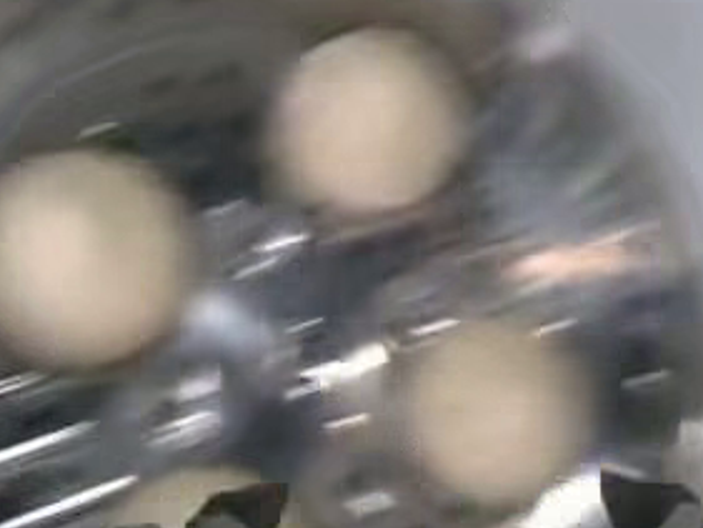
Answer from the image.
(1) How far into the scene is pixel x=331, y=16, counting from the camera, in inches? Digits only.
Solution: 13.2
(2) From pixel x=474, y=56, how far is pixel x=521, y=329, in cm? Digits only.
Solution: 11.2
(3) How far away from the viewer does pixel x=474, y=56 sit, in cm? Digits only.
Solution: 33.7
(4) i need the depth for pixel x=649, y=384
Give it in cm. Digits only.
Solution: 30.5
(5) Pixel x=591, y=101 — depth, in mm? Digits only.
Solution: 325
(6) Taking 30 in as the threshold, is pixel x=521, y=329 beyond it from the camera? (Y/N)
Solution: N
